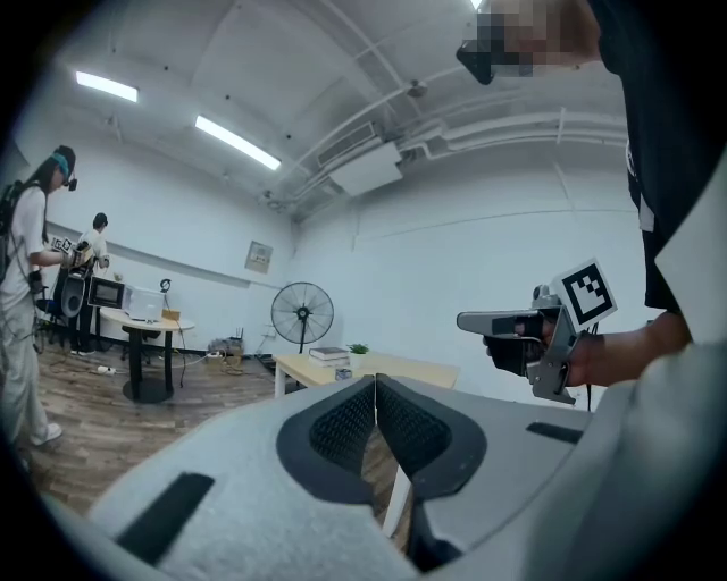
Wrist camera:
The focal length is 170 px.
What distance is pixel x=378, y=325 from the camera at?
1.86 m
Find how much deeper pixel x=353, y=209 is than pixel x=501, y=182 in this image.
1.17 m
From the camera, how far is pixel x=318, y=305?
2.10 m
Find the distance between pixel x=423, y=179 and the camera.
1.90 m
